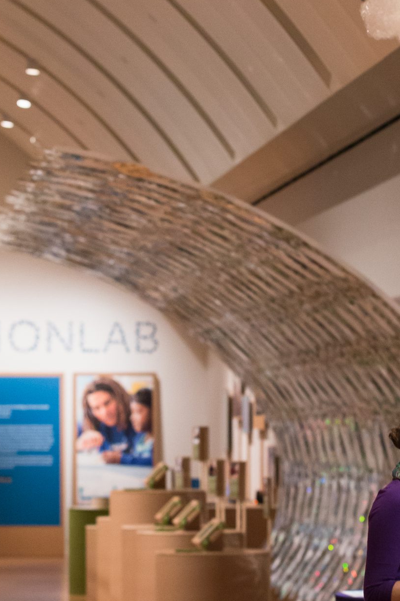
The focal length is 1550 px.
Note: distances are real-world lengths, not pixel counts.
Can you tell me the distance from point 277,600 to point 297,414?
202 centimetres

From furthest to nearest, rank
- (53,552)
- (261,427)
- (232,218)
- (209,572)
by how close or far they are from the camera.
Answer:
(53,552) → (261,427) → (232,218) → (209,572)

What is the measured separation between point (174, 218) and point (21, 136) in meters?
10.4

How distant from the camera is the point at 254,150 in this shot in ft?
49.9

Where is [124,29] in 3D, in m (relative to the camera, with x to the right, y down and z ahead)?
(-0.75, -2.68, 15.25)

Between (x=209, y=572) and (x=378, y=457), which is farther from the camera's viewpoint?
(x=378, y=457)

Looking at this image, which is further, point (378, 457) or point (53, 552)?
point (53, 552)

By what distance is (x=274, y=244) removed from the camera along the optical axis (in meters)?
12.4

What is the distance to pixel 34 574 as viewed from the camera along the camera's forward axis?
63.8 feet

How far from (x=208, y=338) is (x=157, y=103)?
108 inches

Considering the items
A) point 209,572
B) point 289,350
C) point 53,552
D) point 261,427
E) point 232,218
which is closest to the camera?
point 209,572

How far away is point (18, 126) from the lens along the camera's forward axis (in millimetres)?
22768

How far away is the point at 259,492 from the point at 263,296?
4.88 metres

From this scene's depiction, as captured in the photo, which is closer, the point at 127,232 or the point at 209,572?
the point at 209,572

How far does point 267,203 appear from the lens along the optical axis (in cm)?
1884

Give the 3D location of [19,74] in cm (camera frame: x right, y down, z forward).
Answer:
(-234, -292, 1998)

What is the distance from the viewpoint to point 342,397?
13902mm

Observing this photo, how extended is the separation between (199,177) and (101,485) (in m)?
7.30

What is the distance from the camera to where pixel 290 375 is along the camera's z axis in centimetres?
1541

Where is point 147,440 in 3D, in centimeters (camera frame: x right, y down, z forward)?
(-79, 211, 2386)

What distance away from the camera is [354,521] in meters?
14.0

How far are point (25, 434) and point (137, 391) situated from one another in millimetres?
1813

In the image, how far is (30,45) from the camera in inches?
721
